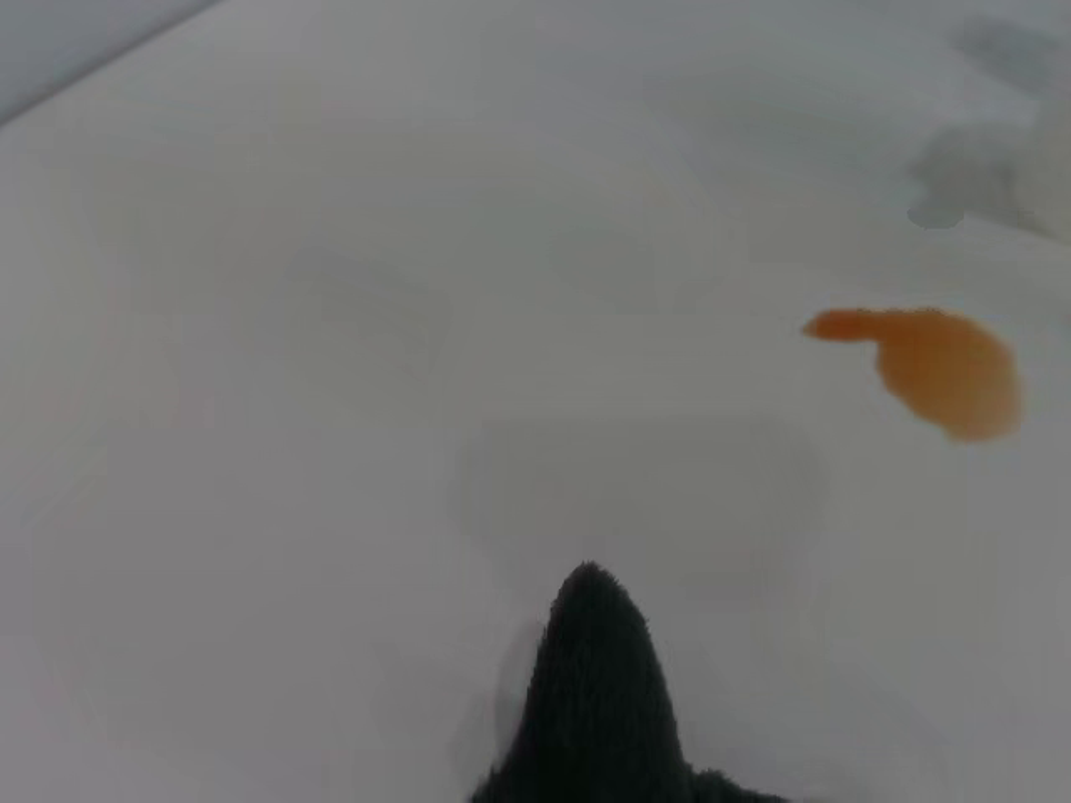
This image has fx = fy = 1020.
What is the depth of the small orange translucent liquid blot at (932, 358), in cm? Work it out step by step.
Actual size ≈ 5.9 cm
Edge pixels: (866, 309), (1018, 422)
Size in the image = √((1018 - 866)² + (422 - 309)²) = 189 px
Distance from the camera = focal length × actual size / size in the image = 1020 × 5.9 / 189 = 31.8 cm
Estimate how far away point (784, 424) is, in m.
0.306
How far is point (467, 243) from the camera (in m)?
0.350
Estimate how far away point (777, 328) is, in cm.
33.5
